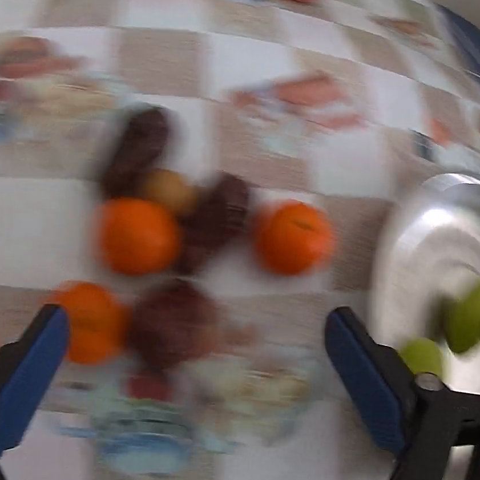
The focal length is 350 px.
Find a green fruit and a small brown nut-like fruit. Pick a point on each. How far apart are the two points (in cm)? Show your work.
Green fruit: at (468, 319), depth ≈ 16.6 cm
Small brown nut-like fruit: at (166, 187), depth ≈ 16.8 cm
Difference in the image plane ≈ 20.6 cm
Depth difference = 16.8 - 16.6 = 0.2 cm
Total distance = sqrt(difference in the image plane^2 + depth difference^2) = sqrt(20.6^2 + 0.2^2) = 20.6 cm
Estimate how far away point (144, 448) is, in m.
0.138
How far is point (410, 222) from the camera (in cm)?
19.5
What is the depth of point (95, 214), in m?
0.180
